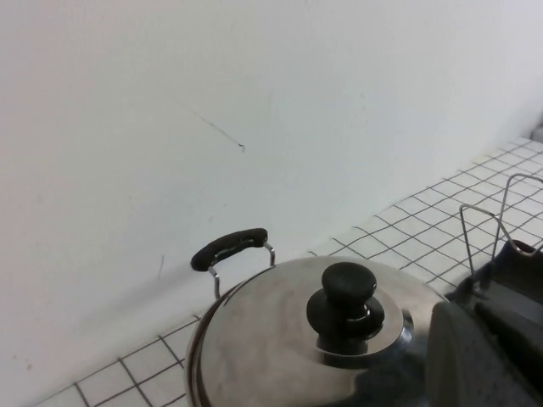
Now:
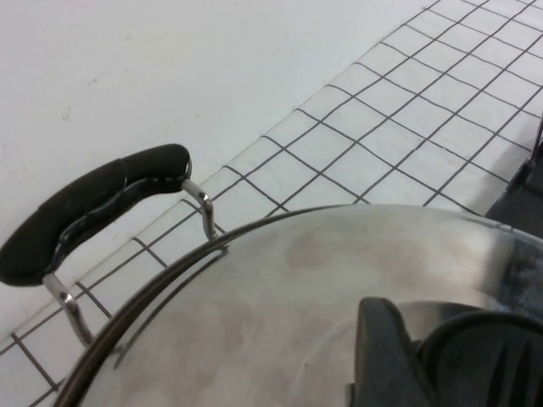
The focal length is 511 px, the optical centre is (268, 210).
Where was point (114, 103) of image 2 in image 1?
[230, 215]
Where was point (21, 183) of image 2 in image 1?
[181, 250]
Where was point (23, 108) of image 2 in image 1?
[190, 212]
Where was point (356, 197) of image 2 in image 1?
hidden
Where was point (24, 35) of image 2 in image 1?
[198, 179]
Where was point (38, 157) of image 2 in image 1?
[191, 237]
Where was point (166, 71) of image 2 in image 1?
[257, 202]
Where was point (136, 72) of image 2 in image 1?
[242, 200]
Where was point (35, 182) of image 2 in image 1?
[187, 250]
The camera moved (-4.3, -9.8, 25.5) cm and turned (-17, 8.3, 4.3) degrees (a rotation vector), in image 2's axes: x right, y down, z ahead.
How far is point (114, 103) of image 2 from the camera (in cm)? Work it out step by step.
Same point in image 1: (230, 215)
Lens distortion: small
With the camera's turn undone = (230, 215) rotated by (17, -8.3, -4.3) degrees = (145, 63)
Disparity in y = 63 - 103 = -40 px
Pixels from centre = 63 - 210 = -147 px
Depth = (focal length × move down - pixels from centre × move ahead) / disparity = (511 × (-9.8) - (-147) × 25.5) / (-40) = (-5007.8 - (-3748.5)) / (-40) = -1259.3 / (-40) = 31.5 cm
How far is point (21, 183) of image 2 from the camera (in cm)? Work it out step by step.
Same point in image 1: (181, 250)
Lens distortion: small
With the camera's turn undone = (181, 250) rotated by (17, -8.3, -4.3) degrees = (97, 105)
Disparity in y = 105 - 183 = -78 px
Pixels from centre = 105 - 210 = -105 px
Depth = (focal length × move down - pixels from centre × move ahead) / disparity = (511 × (-9.8) - (-105) × 25.5) / (-78) = (-5007.8 - (-2677.5)) / (-78) = -2330.3 / (-78) = 29.9 cm
